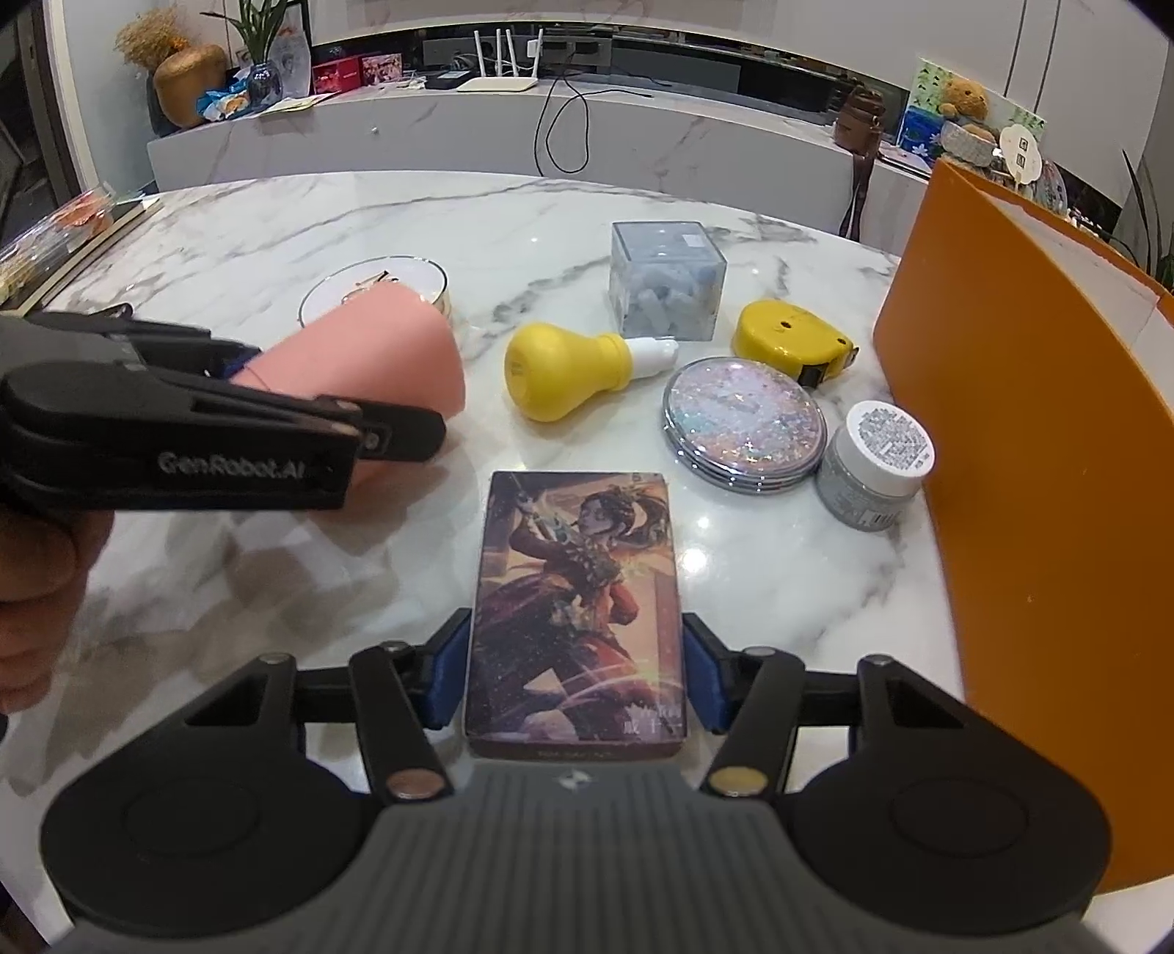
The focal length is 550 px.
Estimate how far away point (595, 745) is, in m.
0.113
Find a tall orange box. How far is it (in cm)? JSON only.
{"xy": [1028, 441], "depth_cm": 13.7}
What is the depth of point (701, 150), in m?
1.078
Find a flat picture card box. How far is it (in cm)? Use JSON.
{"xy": [580, 602], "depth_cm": 13.5}
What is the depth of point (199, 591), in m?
0.169
